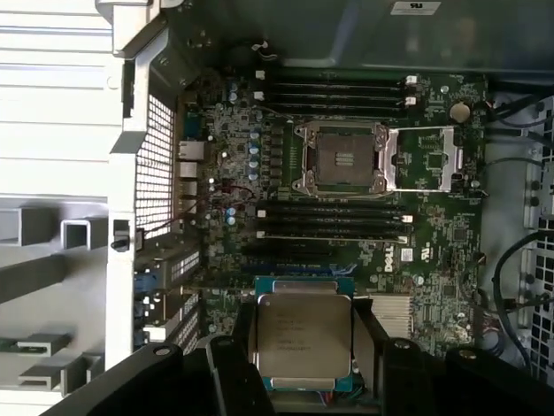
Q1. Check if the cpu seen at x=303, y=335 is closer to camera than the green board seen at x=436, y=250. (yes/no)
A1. yes

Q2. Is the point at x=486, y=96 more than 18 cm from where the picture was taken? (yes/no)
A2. yes

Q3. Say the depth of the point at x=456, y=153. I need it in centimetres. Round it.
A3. 32 cm

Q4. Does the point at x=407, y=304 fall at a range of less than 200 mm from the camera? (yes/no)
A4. no

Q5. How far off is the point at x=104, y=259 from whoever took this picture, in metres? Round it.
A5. 0.38 m

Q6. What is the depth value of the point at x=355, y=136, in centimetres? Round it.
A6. 35 cm

